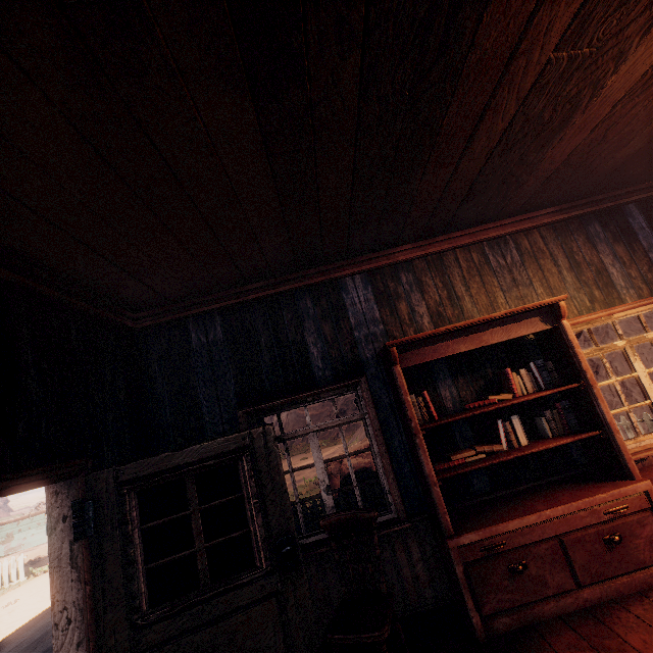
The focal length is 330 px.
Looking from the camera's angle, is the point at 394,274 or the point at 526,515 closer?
the point at 526,515

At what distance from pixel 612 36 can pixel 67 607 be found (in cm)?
553

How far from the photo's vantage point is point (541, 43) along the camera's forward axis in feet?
6.60

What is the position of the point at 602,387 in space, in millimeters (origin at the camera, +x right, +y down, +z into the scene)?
(9081, 1997, 10742)

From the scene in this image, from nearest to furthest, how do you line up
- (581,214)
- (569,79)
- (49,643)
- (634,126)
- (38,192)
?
(38,192) < (569,79) < (634,126) < (581,214) < (49,643)

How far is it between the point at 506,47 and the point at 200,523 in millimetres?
4153

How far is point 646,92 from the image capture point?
2691 mm

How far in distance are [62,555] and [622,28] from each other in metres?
5.42

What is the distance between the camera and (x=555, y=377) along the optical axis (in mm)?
3660

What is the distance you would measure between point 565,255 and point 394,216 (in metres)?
2.55

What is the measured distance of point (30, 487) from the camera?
225cm

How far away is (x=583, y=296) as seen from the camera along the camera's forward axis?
4156mm

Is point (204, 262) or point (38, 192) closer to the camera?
point (38, 192)

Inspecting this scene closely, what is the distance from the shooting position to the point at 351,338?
410 cm

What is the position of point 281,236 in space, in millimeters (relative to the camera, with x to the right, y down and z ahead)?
(-461, -917, 3314)

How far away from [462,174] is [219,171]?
7.36 ft

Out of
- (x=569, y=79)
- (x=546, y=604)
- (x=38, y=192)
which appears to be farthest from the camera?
(x=546, y=604)

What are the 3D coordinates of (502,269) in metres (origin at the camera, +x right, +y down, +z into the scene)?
(2.30, -0.74, 4.27)

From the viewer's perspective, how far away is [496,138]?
275cm

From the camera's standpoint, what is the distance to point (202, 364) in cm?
406

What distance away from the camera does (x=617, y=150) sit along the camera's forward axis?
3.44 meters

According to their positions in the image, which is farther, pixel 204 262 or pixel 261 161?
pixel 204 262

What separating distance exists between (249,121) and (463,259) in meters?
3.28
